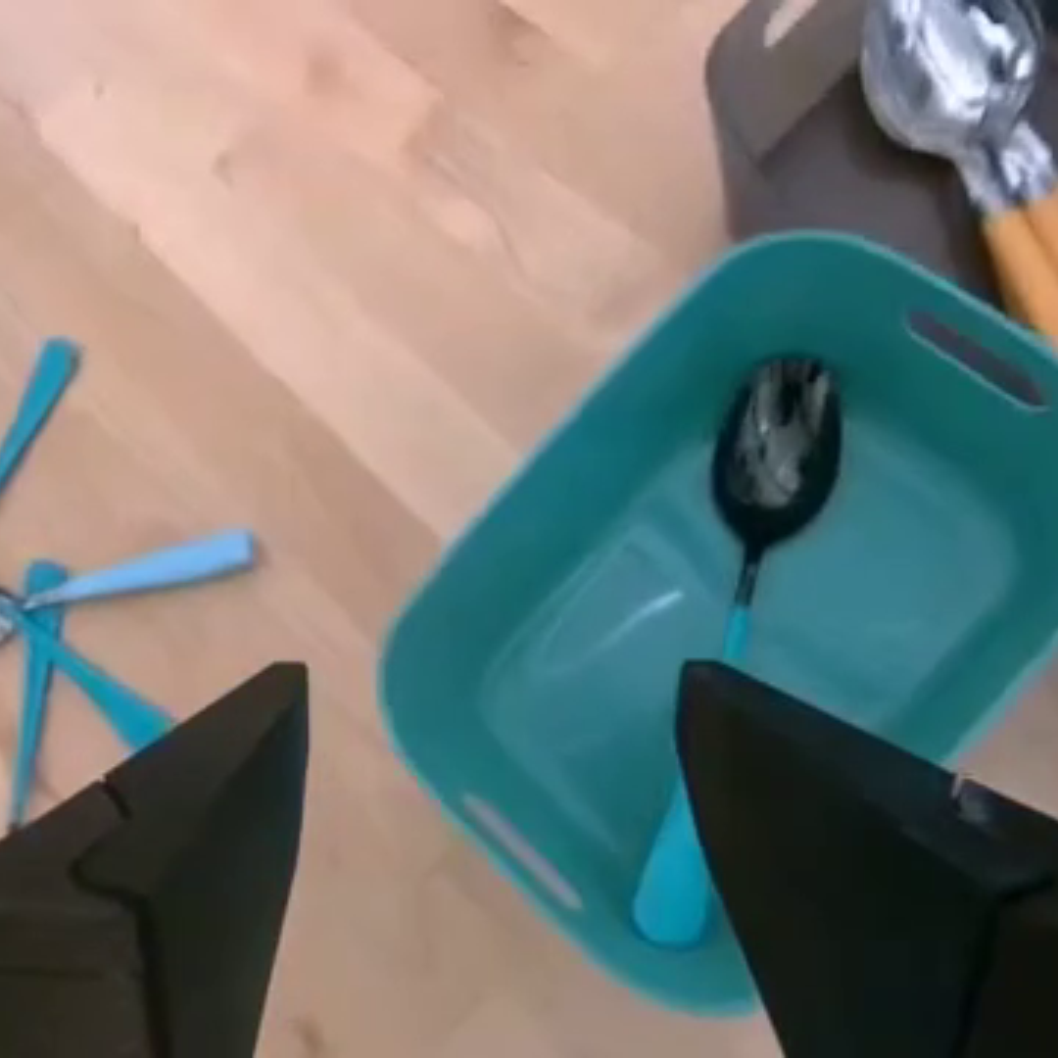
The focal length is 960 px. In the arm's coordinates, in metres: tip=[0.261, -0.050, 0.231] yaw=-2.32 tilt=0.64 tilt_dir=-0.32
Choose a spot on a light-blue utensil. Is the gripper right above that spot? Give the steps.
Light-blue utensil: at (45, 571)
Going straight down, the gripper lands at: (633, 733)
Offset right in the picture ≈ -0.247 m
Offset up in the picture ≈ 0.068 m
Picture right, in the arm's axes = (cos(yaw), sin(yaw)) = (cos(-2.32), sin(-2.32)) = (-0.681, -0.732)
Picture up, in the arm's axes = (-sin(yaw), cos(yaw)) = (0.732, -0.681)
Move = offset right × picture right + offset up × picture up = -0.247 × (-0.681, -0.732) + 0.068 × (0.732, -0.681) = (0.218, 0.134) m
Goal = tip + move = (0.261, -0.050) + (0.218, 0.134) = (0.479, 0.084) m
Length of the move = √(0.218² + 0.134²) = 0.256 m
Lined up (within 0.02 m)? 0.256 ≥ 0.02, so no
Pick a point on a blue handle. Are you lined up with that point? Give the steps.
Blue handle: at (213, 556)
Going straight down, the gripper lands at: (633, 733)
Offset right in the picture ≈ -0.164 m
Offset up in the picture ≈ 0.070 m
Picture right, in the arm's axes = (cos(yaw), sin(yaw)) = (cos(-2.32), sin(-2.32)) = (-0.681, -0.732)
Picture up, in the arm's axes = (-sin(yaw), cos(yaw)) = (0.732, -0.681)
Move = offset right × picture right + offset up × picture up = -0.164 × (-0.681, -0.732) + 0.070 × (0.732, -0.681) = (0.163, 0.072) m
Goal = tip + move = (0.261, -0.050) + (0.163, 0.072) = (0.424, 0.022) m
Length of the move = √(0.163² + 0.072²) = 0.178 m
Lined up (within 0.02 m)? 0.178 ≥ 0.02, so no
